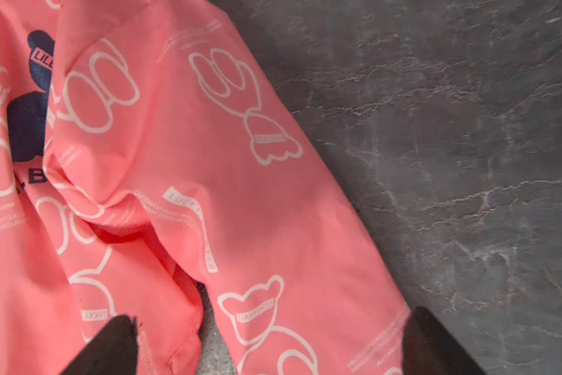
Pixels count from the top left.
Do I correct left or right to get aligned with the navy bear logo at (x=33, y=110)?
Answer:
Left
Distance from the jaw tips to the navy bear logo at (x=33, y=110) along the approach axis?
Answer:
119 millimetres
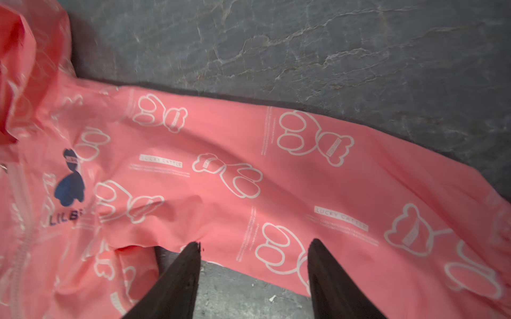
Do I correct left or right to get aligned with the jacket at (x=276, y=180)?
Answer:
Right
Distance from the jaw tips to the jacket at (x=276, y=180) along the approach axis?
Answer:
82 millimetres
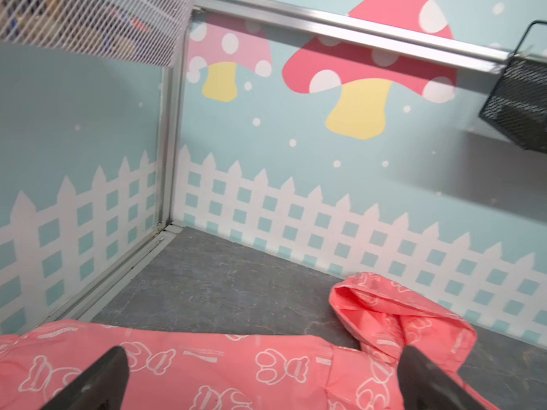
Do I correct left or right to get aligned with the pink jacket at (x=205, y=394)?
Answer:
Left
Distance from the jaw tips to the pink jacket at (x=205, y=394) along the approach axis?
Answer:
124 millimetres
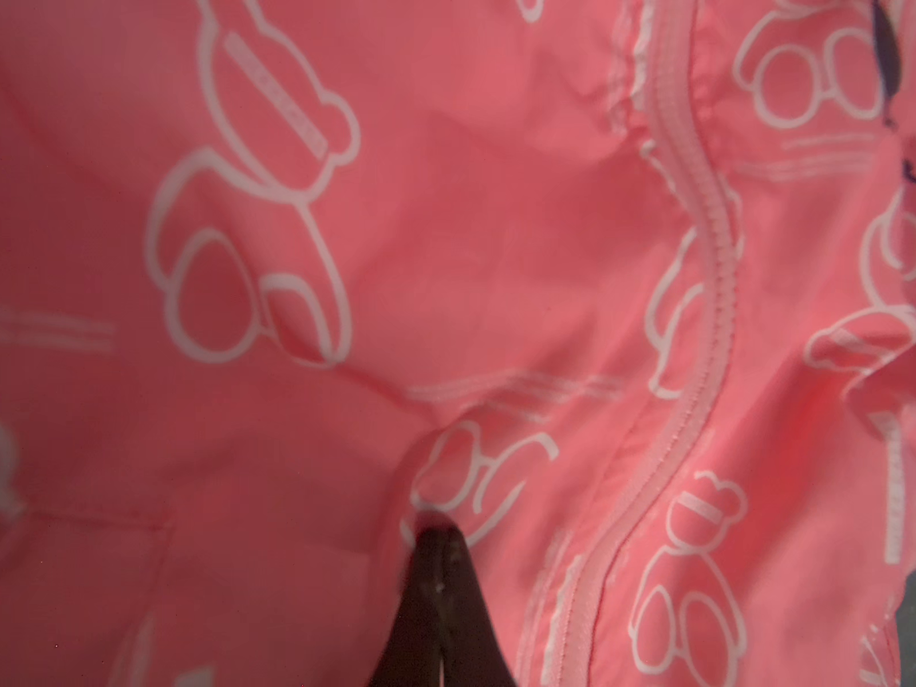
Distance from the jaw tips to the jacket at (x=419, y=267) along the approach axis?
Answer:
17 millimetres
